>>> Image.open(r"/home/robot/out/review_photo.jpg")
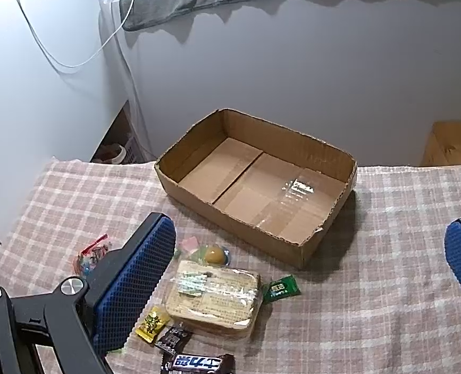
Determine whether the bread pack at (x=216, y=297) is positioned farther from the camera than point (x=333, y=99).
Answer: Nope
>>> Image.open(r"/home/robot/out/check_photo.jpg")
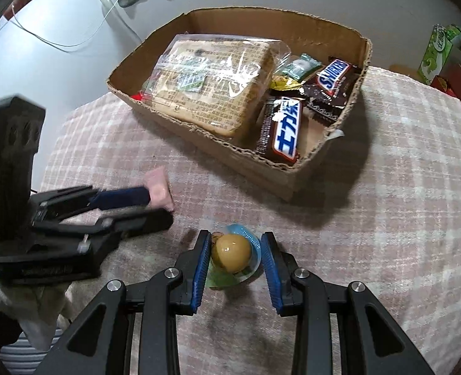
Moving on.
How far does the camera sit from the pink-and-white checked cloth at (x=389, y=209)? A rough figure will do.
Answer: 0.11 meters
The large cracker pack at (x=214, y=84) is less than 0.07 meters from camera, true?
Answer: Nope
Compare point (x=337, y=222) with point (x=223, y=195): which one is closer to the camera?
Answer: Point (x=337, y=222)
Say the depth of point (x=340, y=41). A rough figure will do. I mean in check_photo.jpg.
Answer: 0.12 meters
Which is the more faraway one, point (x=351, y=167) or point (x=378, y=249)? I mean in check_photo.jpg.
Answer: Point (x=351, y=167)
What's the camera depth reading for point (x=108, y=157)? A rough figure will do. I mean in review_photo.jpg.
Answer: 1.00 meters
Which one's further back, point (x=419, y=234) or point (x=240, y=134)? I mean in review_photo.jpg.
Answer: Point (x=240, y=134)
